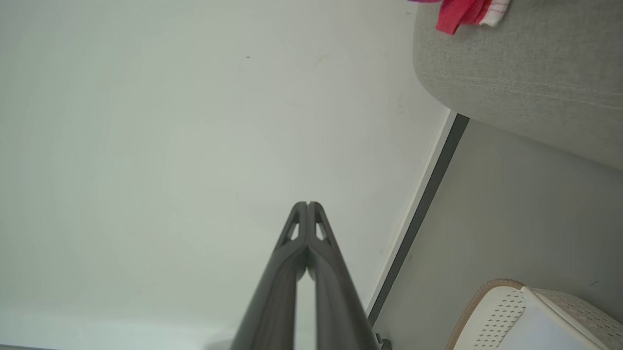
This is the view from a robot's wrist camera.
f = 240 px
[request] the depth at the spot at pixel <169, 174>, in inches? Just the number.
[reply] 25.4
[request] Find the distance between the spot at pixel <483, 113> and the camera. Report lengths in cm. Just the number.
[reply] 26.2
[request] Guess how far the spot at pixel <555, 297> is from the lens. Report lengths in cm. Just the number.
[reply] 31.7
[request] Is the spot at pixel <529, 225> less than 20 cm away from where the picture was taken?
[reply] no
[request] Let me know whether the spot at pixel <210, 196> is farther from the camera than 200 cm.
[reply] no
